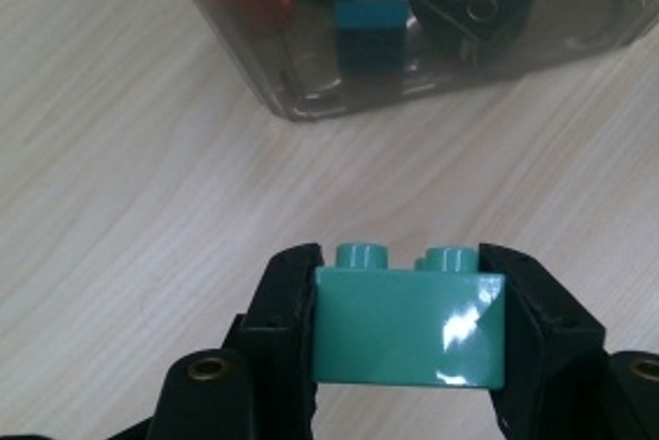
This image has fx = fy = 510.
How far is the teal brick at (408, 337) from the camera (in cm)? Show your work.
Actual size ≈ 2.0 cm
Opposite edges: (407, 385), (411, 270)
Apparent size = √((411 − 407)² + (385 − 270)²) = 115 px
Depth = focal length × actual size / apparent size = 510 × 2.0 / 115 = 8.9 cm
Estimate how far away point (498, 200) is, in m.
0.234
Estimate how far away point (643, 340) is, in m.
0.215
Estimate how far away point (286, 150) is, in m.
0.247
